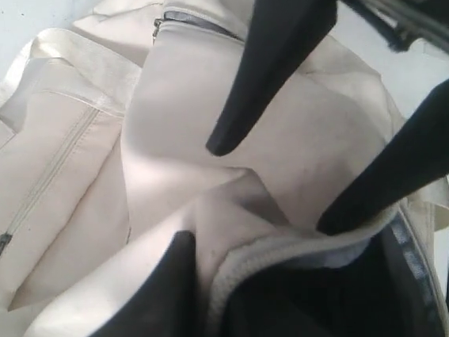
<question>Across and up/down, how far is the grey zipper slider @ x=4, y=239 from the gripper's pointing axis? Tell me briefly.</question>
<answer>It's 6.4 in to the left and 4.2 in down.</answer>
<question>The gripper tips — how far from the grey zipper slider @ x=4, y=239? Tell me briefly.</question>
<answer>About 10.4 in from the grey zipper slider @ x=4, y=239.</answer>
